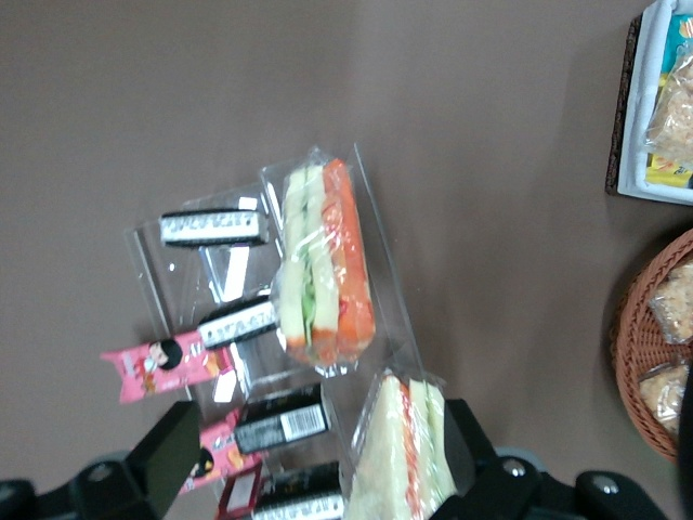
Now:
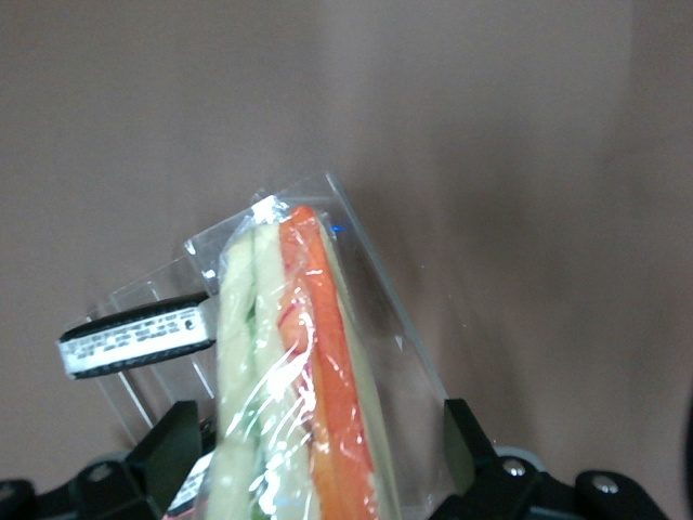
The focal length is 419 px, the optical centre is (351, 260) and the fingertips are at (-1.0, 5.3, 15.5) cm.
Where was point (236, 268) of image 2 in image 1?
[295, 185]
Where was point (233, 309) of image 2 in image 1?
[294, 204]
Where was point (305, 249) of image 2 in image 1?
[339, 182]
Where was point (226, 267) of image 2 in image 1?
[289, 184]
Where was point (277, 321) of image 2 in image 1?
[321, 212]
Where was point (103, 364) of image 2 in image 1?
[186, 238]
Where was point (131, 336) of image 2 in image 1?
[209, 223]
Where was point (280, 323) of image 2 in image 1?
[323, 213]
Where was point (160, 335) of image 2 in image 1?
[228, 226]
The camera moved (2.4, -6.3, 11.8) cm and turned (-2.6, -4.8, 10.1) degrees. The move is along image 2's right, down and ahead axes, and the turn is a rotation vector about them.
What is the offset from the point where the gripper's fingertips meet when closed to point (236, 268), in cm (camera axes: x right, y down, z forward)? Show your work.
Same point in image 1: (295, 185)
Lens distortion: small
Corrected for the turn = (295, 185) rotated by (2.6, 4.8, -10.1) degrees = (316, 174)
Parallax in y = 174 - 268 = -94 px
Pixels from centre = 174 - 260 = -86 px
Depth = (focal length * move down - pixels from centre * move ahead) / parallax = (419 * (-6.3) - (-86) * 11.8) / (-94) = (-2639.7 - (-1014.8)) / (-94) = -1624.9 / (-94) = 17.3 cm
Right of the camera = (x - centre x) * depth / focal length = (236 - 351) * 17.3 / 419 = -4.7 cm
Down from the camera = (y - centre y) * depth / focal length = (268 - 260) * 17.3 / 419 = 0.3 cm
Offset = (right, down, depth) - fingertips = (-4.7, 0.3, 17.3) - (-1.0, 5.3, 15.5) = (-3.7, -5.0, 1.8) cm
Would the fingertips close on that exact spot? no
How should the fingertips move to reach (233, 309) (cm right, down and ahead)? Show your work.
Same point in image 1: (294, 204)
Lens distortion: small
Corrected for the turn = (294, 204) rotated by (2.6, 4.8, -10.1) degrees = (318, 193)
Parallax in y = 193 - 309 = -116 px
Pixels from centre = 193 - 260 = -67 px
Depth = (focal length * move down - pixels from centre * move ahead) / parallax = (419 * (-6.3) - (-67) * 11.8) / (-116) = (-2639.7 - (-790.6)) / (-116) = -1849.1 / (-116) = 15.9 cm
Right of the camera = (x - centre x) * depth / focal length = (233 - 351) * 15.9 / 419 = -4.5 cm
Down from the camera = (y - centre y) * depth / focal length = (309 - 260) * 15.9 / 419 = 1.9 cm
Offset = (right, down, depth) - fingertips = (-4.5, 1.9, 15.9) - (-1.0, 5.3, 15.5) = (-3.5, -3.4, 0.4) cm
Would the fingertips close on that exact spot? no
